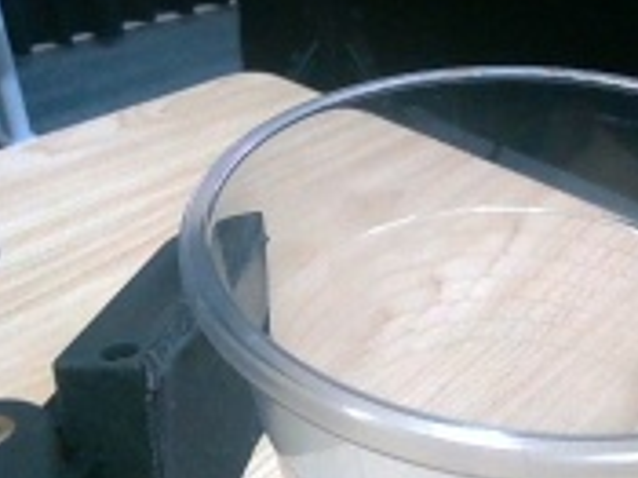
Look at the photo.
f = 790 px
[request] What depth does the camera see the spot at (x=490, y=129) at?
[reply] 12.0 cm.
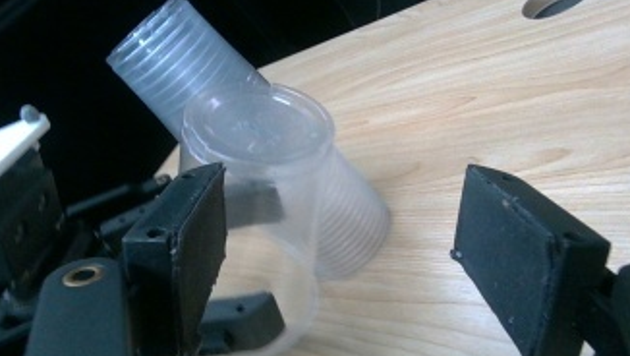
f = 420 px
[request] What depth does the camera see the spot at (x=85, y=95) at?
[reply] 106.0 cm.
